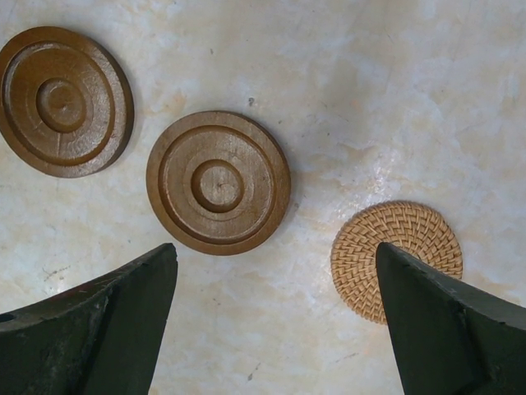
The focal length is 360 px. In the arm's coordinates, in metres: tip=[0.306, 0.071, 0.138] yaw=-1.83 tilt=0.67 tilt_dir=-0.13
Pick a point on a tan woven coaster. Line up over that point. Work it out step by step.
Tan woven coaster: at (404, 224)
Spot straight below the gripper: (295, 194)
Gap right in the picture: about 0.081 m
Gap up in the picture: about -0.020 m
Picture right, in the arm's axes = (cos(yaw), sin(yaw)) = (cos(-1.83), sin(-1.83)) = (-0.256, -0.967)
Picture up, in the arm's axes = (-sin(yaw), cos(yaw)) = (0.967, -0.256)
Move = gap right * picture right + gap up * picture up = 0.081 * (-0.256, -0.967) + (-0.020) * (0.967, -0.256) = (-0.040, -0.073) m
Goal = tip + move = (0.306, 0.071) + (-0.040, -0.073) = (0.266, -0.002) m
Distance to move = sqrt((-0.040)^2 + (-0.073)^2) = 0.083 m
Lined up already (within 0.02 m)? 0.083 >= 0.02, so no
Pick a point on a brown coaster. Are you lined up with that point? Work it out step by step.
Brown coaster: at (61, 96)
Spot straight below the gripper: (295, 194)
Gap right in the picture: about -0.178 m
Gap up in the picture: about 0.072 m
Picture right, in the arm's axes = (cos(yaw), sin(yaw)) = (cos(-1.83), sin(-1.83)) = (-0.256, -0.967)
Picture up, in the arm's axes = (-sin(yaw), cos(yaw)) = (0.967, -0.256)
Move = gap right * picture right + gap up * picture up = -0.178 * (-0.256, -0.967) + 0.072 * (0.967, -0.256) = (0.115, 0.154) m
Goal = tip + move = (0.306, 0.071) + (0.115, 0.154) = (0.421, 0.225) m
Distance to move = sqrt(0.115^2 + 0.154^2) = 0.192 m
Lined up (within 0.02 m)? 0.192 >= 0.02, so no
